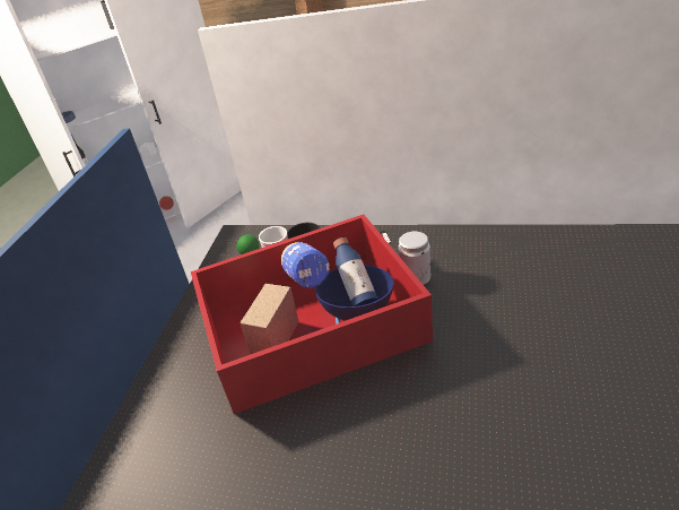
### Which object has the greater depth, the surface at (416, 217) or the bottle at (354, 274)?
surface at (416, 217)

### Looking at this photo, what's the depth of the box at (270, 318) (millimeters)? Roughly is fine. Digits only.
1028

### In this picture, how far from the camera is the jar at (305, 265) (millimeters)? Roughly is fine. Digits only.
1068

